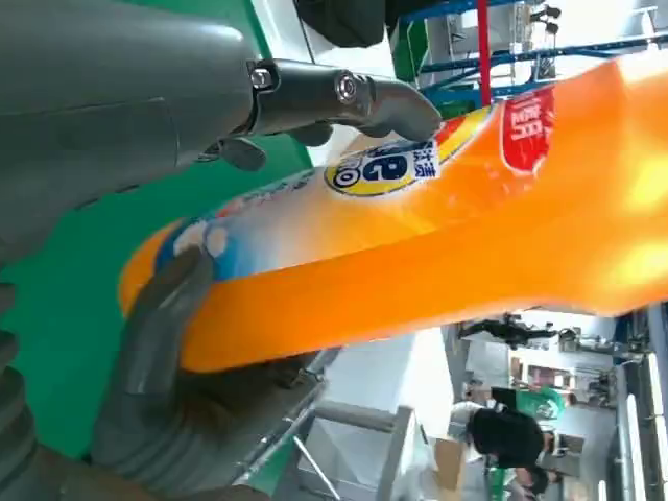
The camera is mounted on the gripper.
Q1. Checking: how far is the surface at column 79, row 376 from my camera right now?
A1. 0.391 meters.

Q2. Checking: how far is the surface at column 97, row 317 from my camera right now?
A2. 0.413 meters.

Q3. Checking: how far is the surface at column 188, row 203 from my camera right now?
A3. 0.549 meters.

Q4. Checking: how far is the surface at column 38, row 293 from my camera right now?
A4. 0.364 meters.

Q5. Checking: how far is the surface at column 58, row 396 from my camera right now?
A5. 0.371 meters.

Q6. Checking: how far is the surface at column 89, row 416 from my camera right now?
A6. 0.397 meters.

